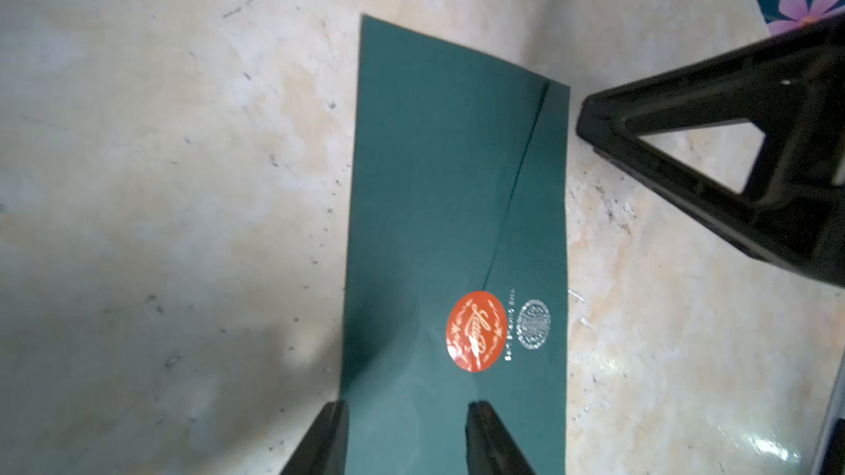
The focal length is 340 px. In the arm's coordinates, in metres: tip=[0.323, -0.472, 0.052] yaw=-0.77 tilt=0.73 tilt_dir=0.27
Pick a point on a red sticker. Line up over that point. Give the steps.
Red sticker: at (477, 319)
Spot straight below the gripper: (377, 384)
Gap right in the picture ~ 0.044 m
Gap up in the picture ~ 0.019 m
Picture right, in the arm's axes = (cos(yaw), sin(yaw)) = (cos(-0.77), sin(-0.77)) = (0.718, -0.696)
Picture up, in the arm's axes = (-sin(yaw), cos(yaw)) = (0.696, 0.718)
Move = gap right * picture right + gap up * picture up = 0.044 * (0.718, -0.696) + 0.019 * (0.696, 0.718) = (0.045, -0.017) m
Goal = tip + move = (0.323, -0.472) + (0.045, -0.017) = (0.368, -0.489) m
Distance to move = sqrt(0.045**2 + (-0.017)**2) = 0.048 m
Lined up already (within 0.02 m)? 0.048 >= 0.02, so no
